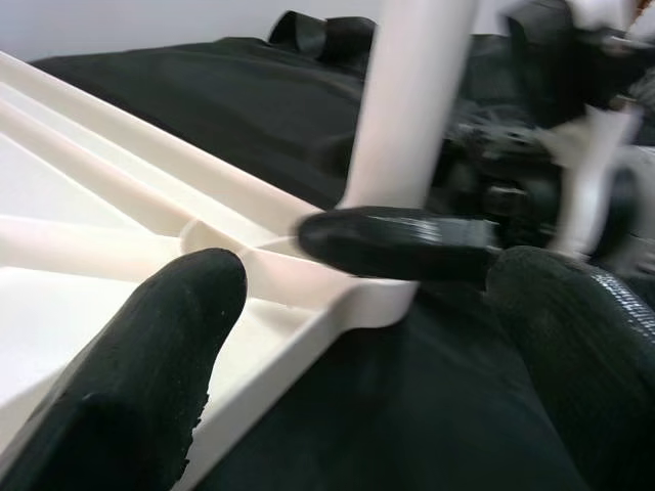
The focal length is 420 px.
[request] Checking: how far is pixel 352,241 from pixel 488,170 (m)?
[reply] ~0.066 m
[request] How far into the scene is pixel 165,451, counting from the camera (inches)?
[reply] The camera is 2.5 in from pixel 165,451.
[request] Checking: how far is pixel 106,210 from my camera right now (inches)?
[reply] Around 7.7 in.
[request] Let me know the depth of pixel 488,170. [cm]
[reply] Roughly 16.2 cm.
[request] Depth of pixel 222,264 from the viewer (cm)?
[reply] Around 9.0 cm.
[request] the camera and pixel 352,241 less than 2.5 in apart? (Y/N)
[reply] N
